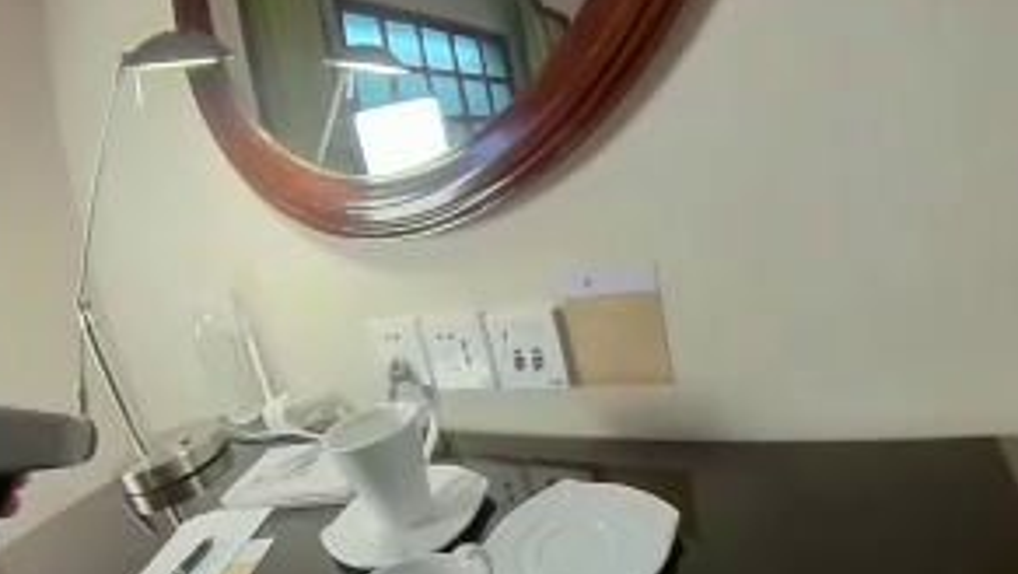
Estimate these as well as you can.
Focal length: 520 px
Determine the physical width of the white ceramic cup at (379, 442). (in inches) 2.8
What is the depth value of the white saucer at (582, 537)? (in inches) 14.9
